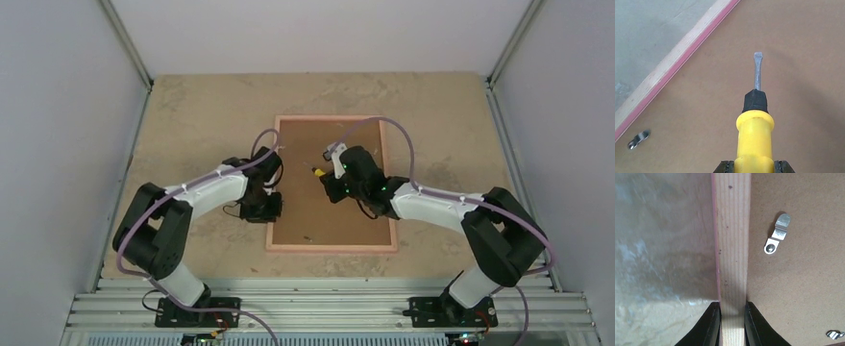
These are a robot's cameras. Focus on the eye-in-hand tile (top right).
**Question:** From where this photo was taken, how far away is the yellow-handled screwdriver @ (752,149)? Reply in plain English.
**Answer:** The camera sees the yellow-handled screwdriver @ (752,149) at a depth of 0.090 m.

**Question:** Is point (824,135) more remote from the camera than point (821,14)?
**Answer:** Nope

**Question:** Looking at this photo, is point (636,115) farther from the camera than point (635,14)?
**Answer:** Nope

